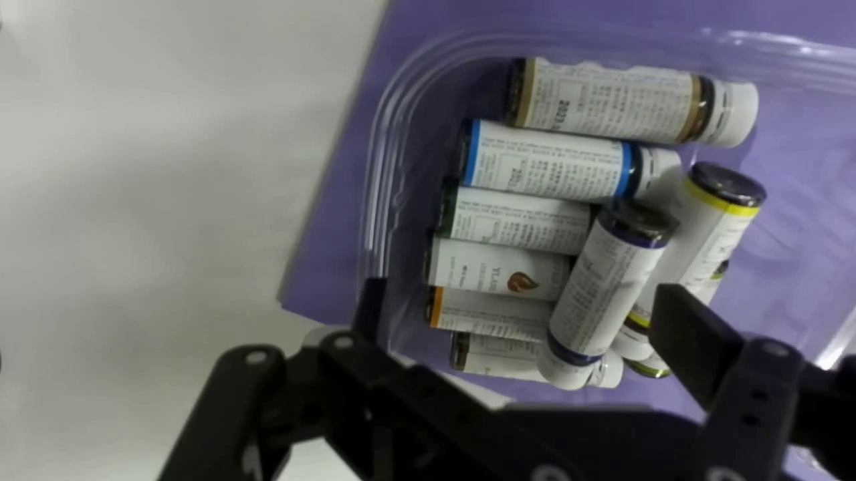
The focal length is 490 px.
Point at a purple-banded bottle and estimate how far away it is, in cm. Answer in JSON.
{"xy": [605, 288], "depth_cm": 16.8}
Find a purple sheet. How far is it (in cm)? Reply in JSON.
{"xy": [328, 267], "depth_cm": 23.6}
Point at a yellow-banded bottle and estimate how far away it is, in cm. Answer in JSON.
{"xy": [699, 241], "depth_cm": 16.1}
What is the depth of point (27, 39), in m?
0.190
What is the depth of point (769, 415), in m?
0.086
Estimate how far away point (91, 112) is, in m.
0.204
